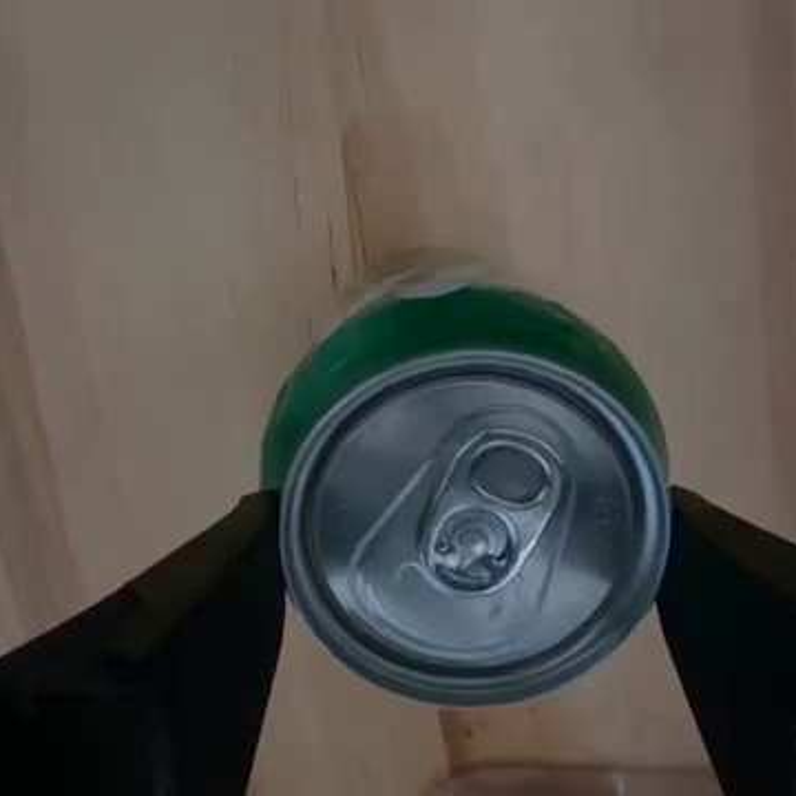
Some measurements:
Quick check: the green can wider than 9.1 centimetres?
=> No.
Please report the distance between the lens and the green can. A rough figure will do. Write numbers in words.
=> Nine centimetres.
